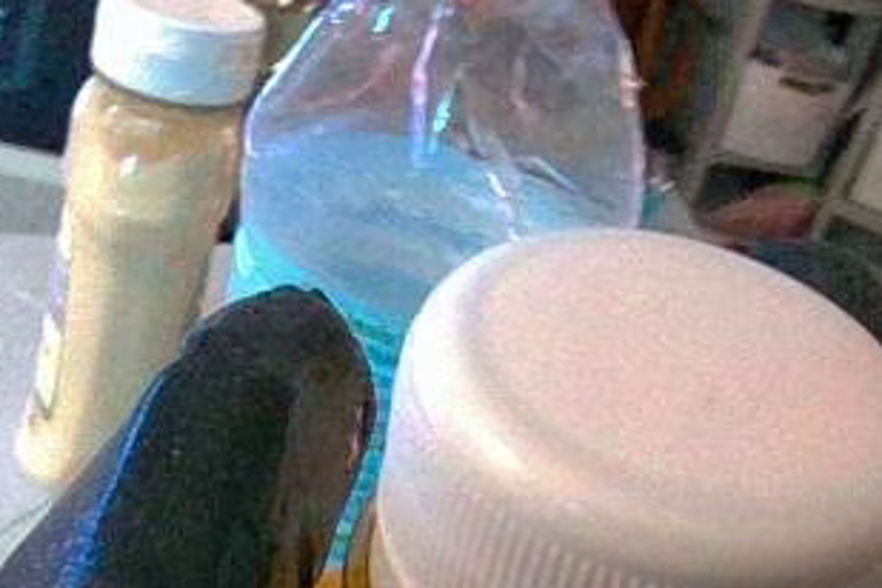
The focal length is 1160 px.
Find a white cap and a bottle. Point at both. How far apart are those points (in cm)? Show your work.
White cap: at (660, 469), depth ≈ 5.6 cm
Bottle: at (155, 127), depth ≈ 27.1 cm
Offset in the image plane ≈ 8.8 cm
Depth offset = 27.1 - 5.6 = 21.5 cm
Distance = √(offset in the image plane² + depth offset²) = √(8.8² + 21.5²) = 23.2 cm
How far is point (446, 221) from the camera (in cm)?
15.3
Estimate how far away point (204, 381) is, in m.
0.070
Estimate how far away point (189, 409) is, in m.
0.068
